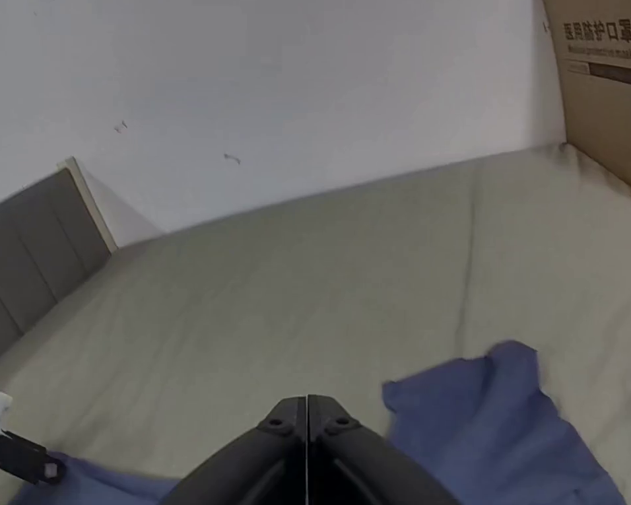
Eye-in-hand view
> hey which is further back, the spot at pixel (600, 212) or the spot at pixel (568, 371)
Answer in JSON.
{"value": "spot at pixel (600, 212)"}
> Can you tell me which is farther away, the spot at pixel (117, 116) or the spot at pixel (227, 324)? Answer in JSON.
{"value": "spot at pixel (117, 116)"}
> Is the distance from the camera to the spot at pixel (166, 323) greater than the distance to the spot at pixel (612, 268)? Answer in JSON.
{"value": true}
> Say the depth of the spot at pixel (142, 294). Measure in cm. Round it. Answer in JSON.
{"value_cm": 80}
> Between the spot at pixel (227, 324) and the spot at pixel (568, 371), how far is it, in cm? Round it. Answer in JSON.
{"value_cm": 47}
